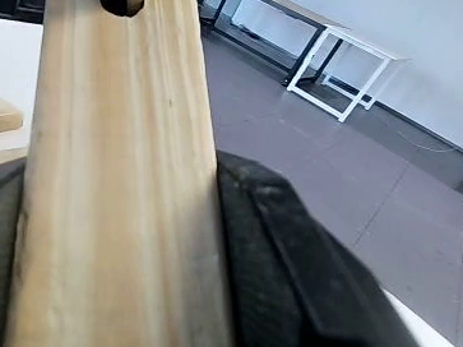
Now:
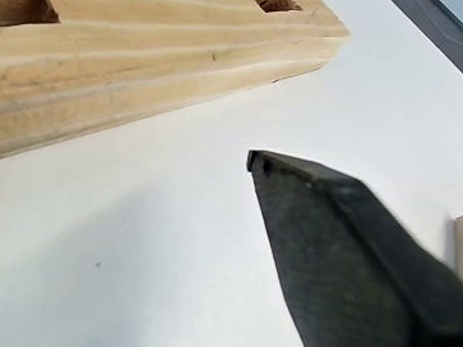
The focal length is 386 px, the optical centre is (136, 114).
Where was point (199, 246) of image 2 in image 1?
out of view
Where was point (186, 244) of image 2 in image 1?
out of view
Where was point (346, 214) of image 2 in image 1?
on the gripper
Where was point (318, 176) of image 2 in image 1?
on the gripper
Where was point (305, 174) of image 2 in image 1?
on the gripper
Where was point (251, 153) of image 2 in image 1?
out of view
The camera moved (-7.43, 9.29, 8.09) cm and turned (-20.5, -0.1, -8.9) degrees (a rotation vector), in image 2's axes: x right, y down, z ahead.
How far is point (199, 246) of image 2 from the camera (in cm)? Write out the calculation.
Same point in image 1: out of view, so can't triangulate
Depth ≈ 12.7 cm
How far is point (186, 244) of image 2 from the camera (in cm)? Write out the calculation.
Same point in image 1: out of view, so can't triangulate
Depth ≈ 12.5 cm
